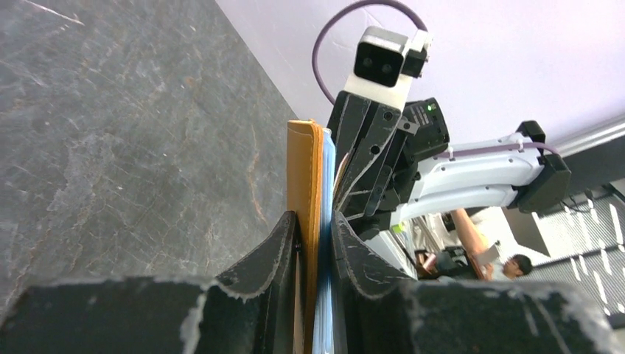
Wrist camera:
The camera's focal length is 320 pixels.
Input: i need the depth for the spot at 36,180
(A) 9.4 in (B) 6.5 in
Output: A
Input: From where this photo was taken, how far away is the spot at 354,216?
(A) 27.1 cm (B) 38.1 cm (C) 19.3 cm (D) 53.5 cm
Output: A
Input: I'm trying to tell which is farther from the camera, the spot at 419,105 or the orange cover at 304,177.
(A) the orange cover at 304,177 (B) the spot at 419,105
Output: B
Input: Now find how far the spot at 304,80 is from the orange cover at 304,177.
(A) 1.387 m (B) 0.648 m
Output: B
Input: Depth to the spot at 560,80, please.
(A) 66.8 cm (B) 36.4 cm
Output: A
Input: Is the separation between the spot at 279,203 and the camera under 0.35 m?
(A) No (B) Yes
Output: A
